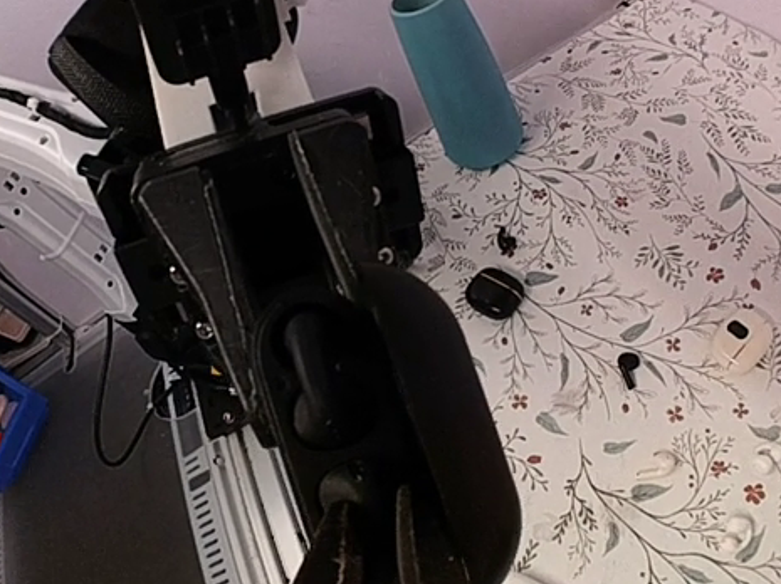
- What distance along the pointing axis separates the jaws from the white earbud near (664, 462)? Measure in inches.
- ~7.7 inches
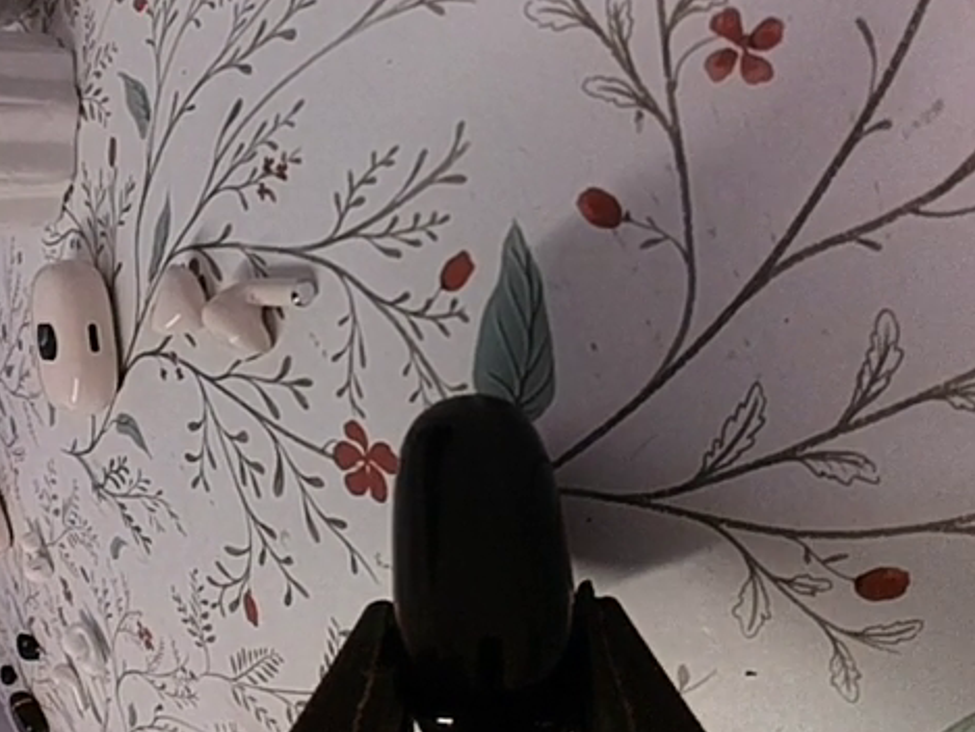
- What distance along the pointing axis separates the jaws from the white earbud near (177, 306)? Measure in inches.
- ~3.4 inches
